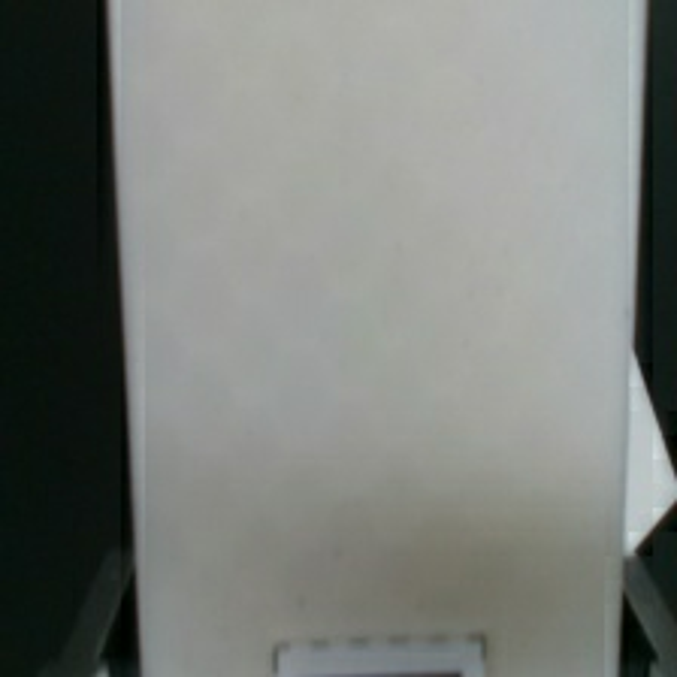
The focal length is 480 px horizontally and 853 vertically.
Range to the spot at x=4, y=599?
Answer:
24.0 centimetres
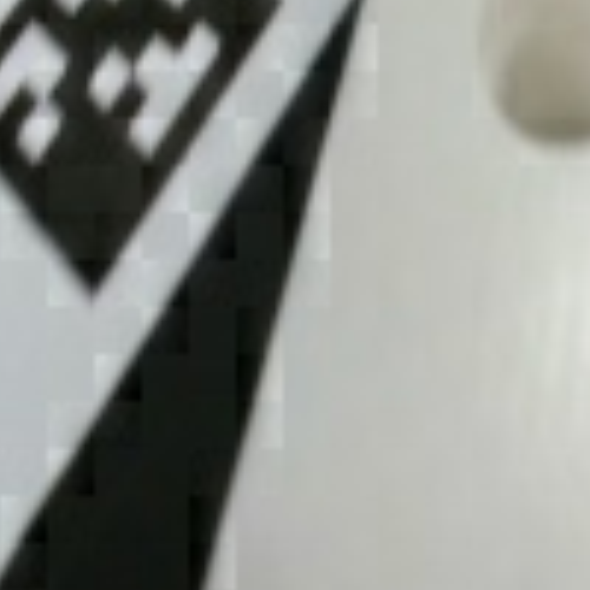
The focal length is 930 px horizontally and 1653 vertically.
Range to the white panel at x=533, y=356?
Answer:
10.2 centimetres
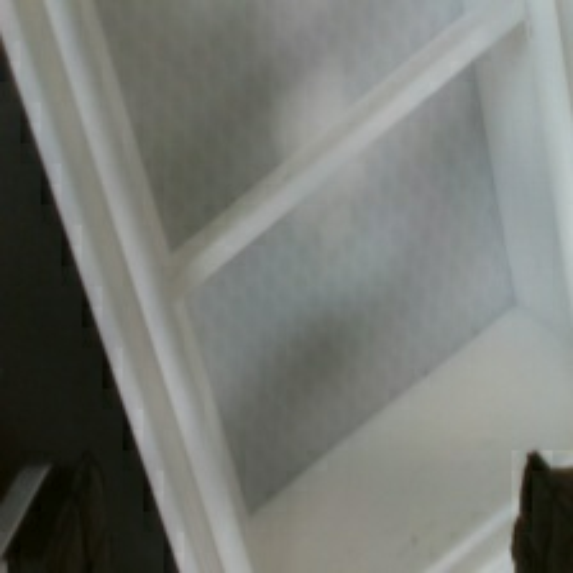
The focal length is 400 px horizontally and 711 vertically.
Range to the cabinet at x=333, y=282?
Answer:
15.2 centimetres
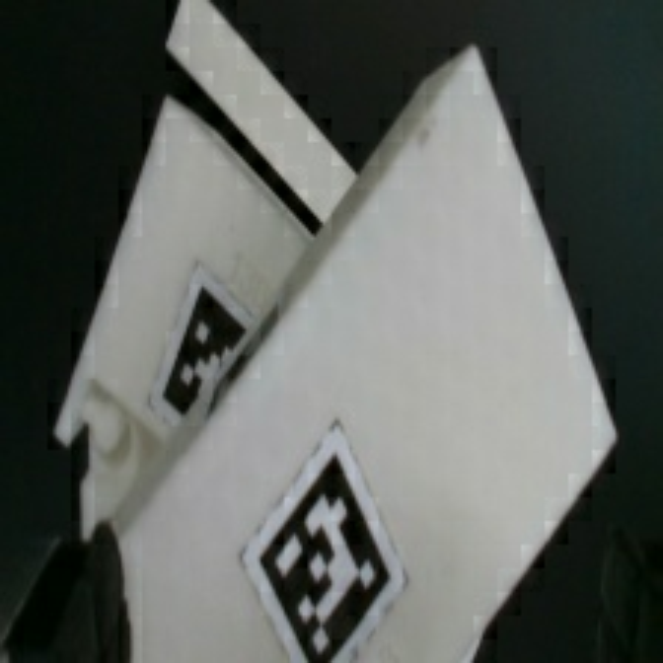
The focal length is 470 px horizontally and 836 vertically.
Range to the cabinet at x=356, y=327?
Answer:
9.5 centimetres
